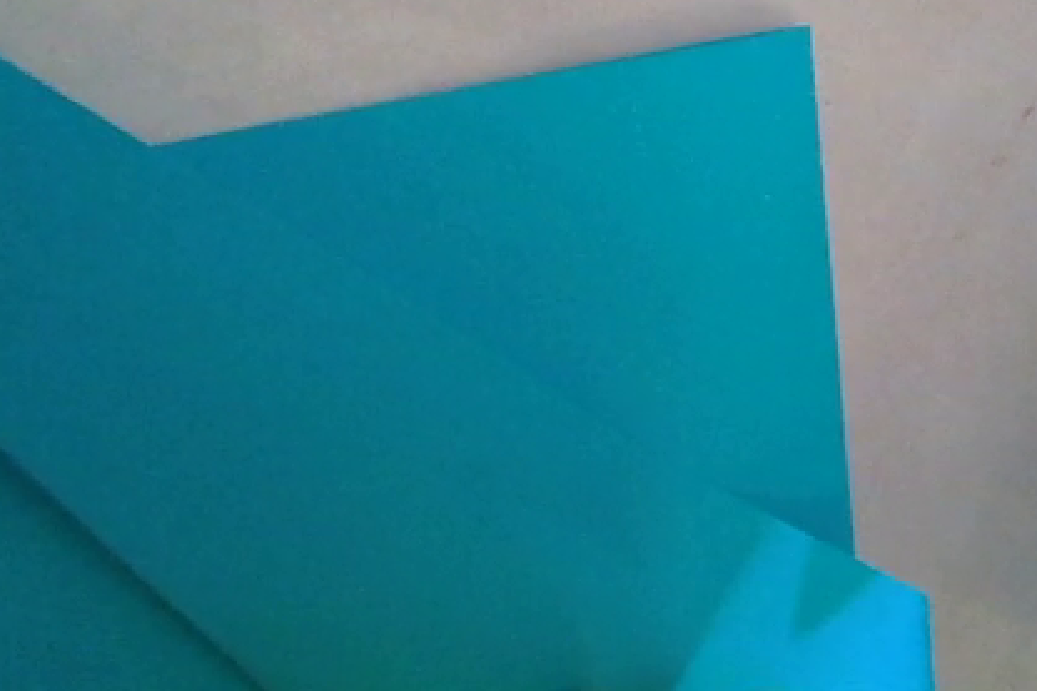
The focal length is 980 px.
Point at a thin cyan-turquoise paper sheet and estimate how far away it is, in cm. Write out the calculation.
Pixel: (410, 532)
Edge pixels: (230, 656), (438, 315)
Size in pixels = sqrt((438 - 230)^2 + (656 - 315)^2) = 399 px
Physical size ≈ 2.7 cm
Depth = focal length * physical size / size in pixels = 980 * 2.7 / 399 = 6.6 cm
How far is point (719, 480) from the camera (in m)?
0.10
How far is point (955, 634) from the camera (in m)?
0.15
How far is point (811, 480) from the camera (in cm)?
10.9
